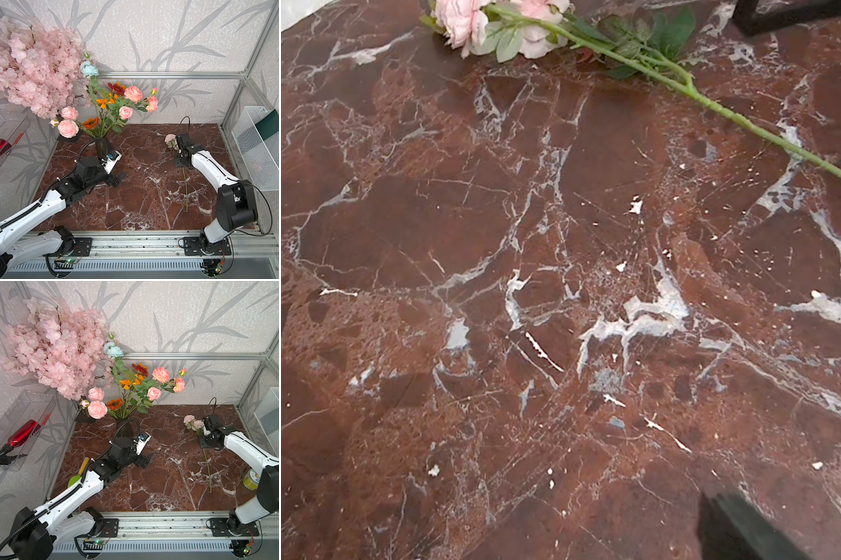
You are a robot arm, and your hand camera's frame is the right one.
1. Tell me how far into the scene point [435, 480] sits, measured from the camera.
28.9 centimeters
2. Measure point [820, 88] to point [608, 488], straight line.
35.0 centimeters
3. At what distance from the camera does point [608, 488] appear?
29.7 centimeters
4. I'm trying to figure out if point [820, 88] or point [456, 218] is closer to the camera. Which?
Point [456, 218]
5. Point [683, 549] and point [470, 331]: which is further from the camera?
Point [470, 331]
